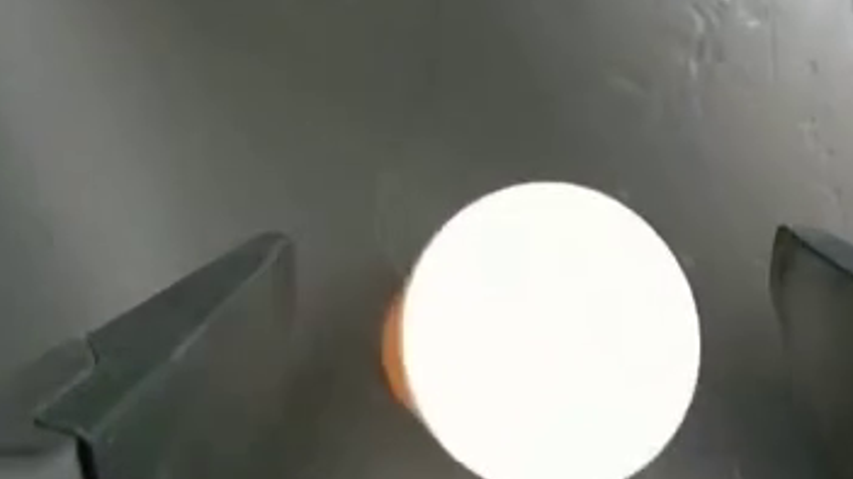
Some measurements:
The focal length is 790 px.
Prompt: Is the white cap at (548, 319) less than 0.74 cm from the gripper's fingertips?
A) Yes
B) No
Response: B

